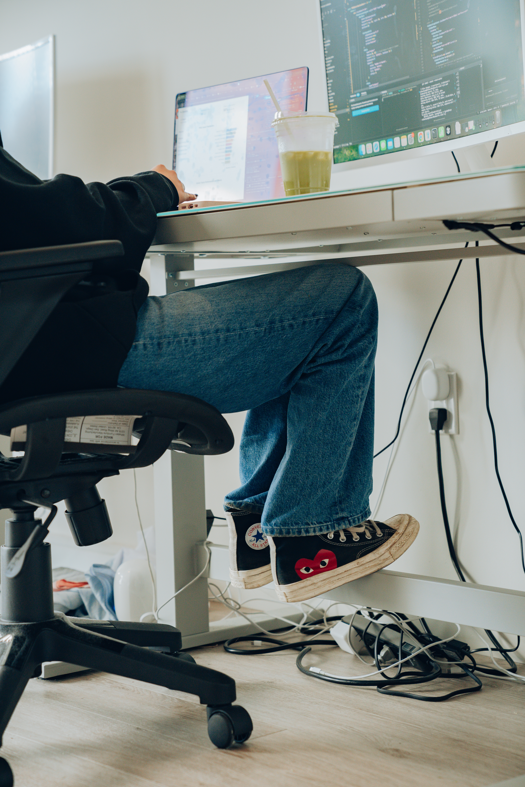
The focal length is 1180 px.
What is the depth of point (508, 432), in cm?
217.0
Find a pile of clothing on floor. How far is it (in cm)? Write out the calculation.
Location: (96, 582)
Edge pixels: (55, 611), (154, 540)
Apparent size = sqrt((154 - 55)**2 + (611 - 540)**2) = 122 px
Real size ~ 25.9 cm
Depth = focal length * real size / apparent size = 1180 * 25.9 / 122 = 250.5 cm
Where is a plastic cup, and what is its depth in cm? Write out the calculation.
Location: (305, 150)
Edge pixels: (305, 112), (305, 194)
Apparent size = 194 - 112 = 82 px
Real size ~ 13.8 cm
Depth = focal length * real size / apparent size = 1180 * 13.8 / 82 = 198.6 cm
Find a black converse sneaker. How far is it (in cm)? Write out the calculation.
Location: (338, 556)
Edge pixels: (273, 577), (418, 530)
Apparent size = sqrt((418 - 273)**2 + (577 - 530)**2) = 152 px
Real size ~ 24.6 cm
Depth = focal length * real size / apparent size = 1180 * 24.6 / 152 = 191.0 cm
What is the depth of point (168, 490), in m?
2.257
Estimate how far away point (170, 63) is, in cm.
278.7
